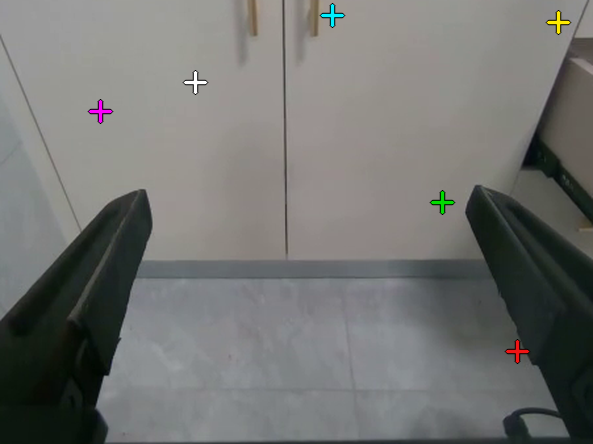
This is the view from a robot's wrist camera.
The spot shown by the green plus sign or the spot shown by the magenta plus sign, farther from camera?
spot shown by the green plus sign

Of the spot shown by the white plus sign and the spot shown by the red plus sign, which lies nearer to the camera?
spot shown by the white plus sign

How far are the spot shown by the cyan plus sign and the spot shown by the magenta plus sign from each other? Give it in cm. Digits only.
38.0

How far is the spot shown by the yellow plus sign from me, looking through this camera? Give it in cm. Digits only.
60.0

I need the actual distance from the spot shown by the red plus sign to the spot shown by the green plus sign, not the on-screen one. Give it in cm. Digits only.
34.4

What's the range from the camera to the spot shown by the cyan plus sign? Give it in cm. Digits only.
58.5

